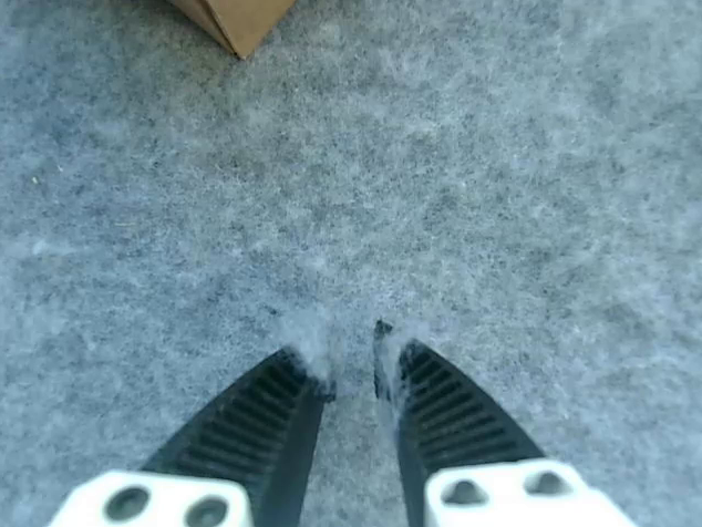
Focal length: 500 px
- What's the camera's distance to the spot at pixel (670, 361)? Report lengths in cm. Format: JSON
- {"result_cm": 12.7}
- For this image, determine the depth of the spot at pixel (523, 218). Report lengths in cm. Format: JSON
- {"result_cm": 13.1}
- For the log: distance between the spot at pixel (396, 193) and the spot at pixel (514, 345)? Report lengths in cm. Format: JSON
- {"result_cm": 5.1}
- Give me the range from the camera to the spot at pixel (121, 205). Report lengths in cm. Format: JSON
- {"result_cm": 14.1}
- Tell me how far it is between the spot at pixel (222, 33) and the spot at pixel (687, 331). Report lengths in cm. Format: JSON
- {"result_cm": 14.1}
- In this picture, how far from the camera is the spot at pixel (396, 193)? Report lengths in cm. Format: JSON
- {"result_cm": 13.4}
